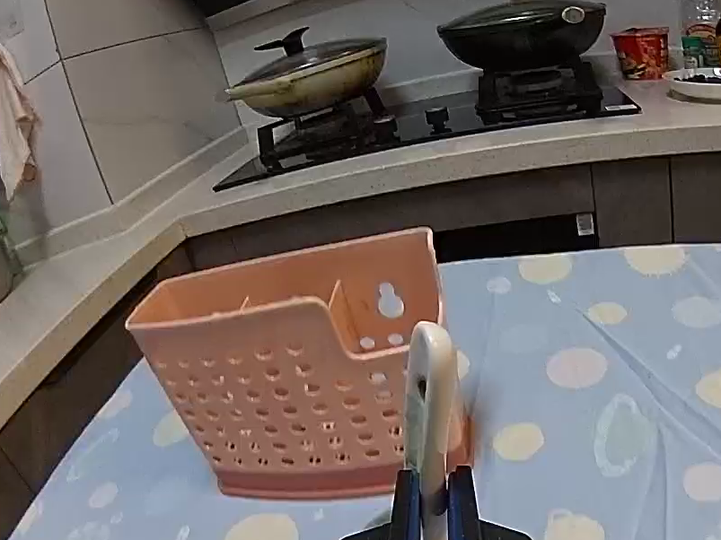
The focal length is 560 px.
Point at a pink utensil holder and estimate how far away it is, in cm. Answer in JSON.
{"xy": [289, 377], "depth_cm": 30.2}
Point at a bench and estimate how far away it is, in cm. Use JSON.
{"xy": [702, 422], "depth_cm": 33.7}
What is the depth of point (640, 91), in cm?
91.7
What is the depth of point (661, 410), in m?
0.355
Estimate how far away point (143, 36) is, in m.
0.937
